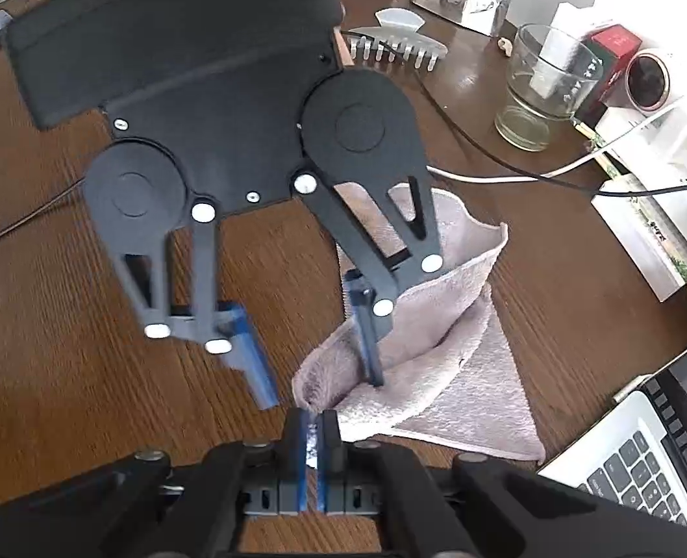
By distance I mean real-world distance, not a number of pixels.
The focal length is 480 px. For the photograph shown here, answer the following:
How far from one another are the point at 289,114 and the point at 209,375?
193 mm

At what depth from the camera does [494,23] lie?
54.1 centimetres

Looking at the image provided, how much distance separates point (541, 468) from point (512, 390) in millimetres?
57

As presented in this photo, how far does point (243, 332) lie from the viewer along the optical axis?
0.20 metres

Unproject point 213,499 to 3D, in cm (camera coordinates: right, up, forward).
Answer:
(-2.1, -3.6, 7.1)

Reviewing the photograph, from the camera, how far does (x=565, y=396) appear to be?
317mm

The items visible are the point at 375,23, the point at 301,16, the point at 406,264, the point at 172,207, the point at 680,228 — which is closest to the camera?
the point at 301,16

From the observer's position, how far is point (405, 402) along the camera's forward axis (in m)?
0.27

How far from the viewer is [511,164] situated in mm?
434

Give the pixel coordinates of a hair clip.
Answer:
(393, 45)

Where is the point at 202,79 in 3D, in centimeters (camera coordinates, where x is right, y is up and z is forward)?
(-4.3, 6.4, 14.0)

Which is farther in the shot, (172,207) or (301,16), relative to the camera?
(172,207)

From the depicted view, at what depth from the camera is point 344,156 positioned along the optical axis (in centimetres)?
16.5

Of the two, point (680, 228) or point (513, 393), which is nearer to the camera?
point (513, 393)

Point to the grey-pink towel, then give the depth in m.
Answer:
(439, 340), 0.304 m

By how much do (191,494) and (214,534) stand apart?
0.046ft

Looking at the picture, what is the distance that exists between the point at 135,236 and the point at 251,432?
156 mm

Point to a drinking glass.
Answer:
(543, 87)

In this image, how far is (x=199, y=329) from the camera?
19.6cm

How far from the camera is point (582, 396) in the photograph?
1.046 ft
